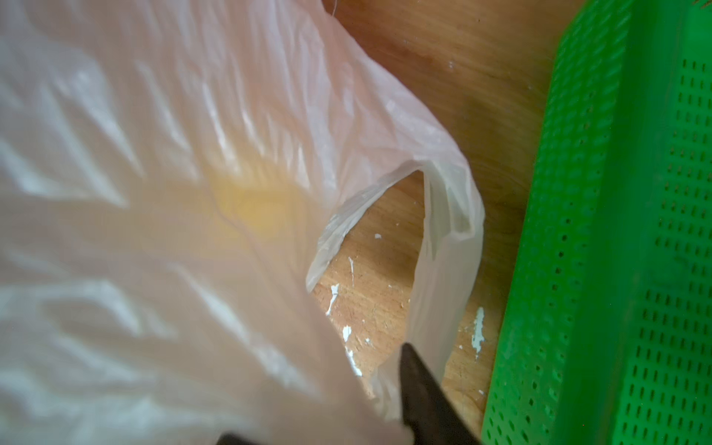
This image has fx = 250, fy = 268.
Need depth of the spot at (499, 183) from the camera. Measure in centimeters. Roughly is fine.
18
What's the depth of the spot at (388, 280) in this frame? Measure in centimeters. Roughly is fine.
18
I'd like the distance from the camera to the spot at (419, 239). Measure in centimeters. Roughly is fine.
18
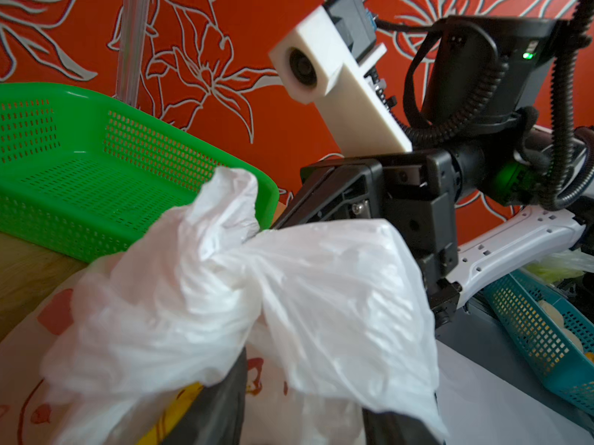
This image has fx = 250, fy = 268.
Need depth of the spot at (287, 248) from the camera. Measure in centimeters. Roughly is fine.
8
What's the depth of the spot at (117, 50) in this frame? Measure in centimeters. Roughly is fine.
60
I'd like the distance from the camera to the spot at (479, 338). Measure in centimeters. Roughly is fine.
54
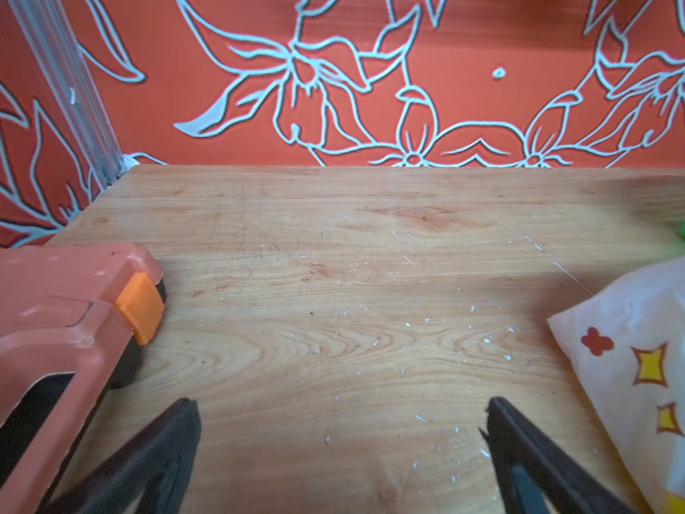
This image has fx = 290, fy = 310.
Need depth of the spot at (96, 87) from the camera. Measure in centimeters. Roughly is fine.
39
What's the depth of the spot at (379, 79) in this frame? Measure in centimeters. Roughly is fine.
43
I'd like the distance from the camera to the spot at (556, 193). Measure in centimeters. Roughly is fine.
43
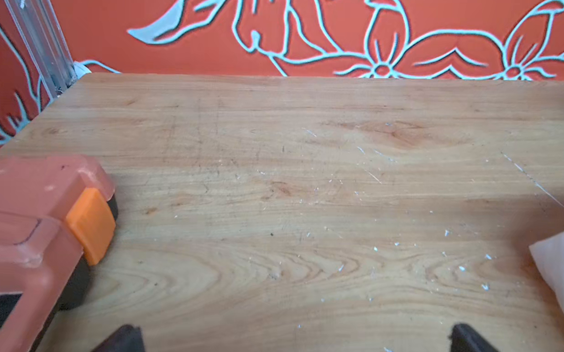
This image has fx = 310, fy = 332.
Need depth of the spot at (49, 18) from the camera. Measure in centimeters. Roughly is fine.
42
What's the depth of the spot at (59, 3) in this frame? Measure in centimeters. Roughly is fine.
42
I'd like the distance from the camera to the spot at (265, 236). Measure in centimeters. Roughly is fine.
25
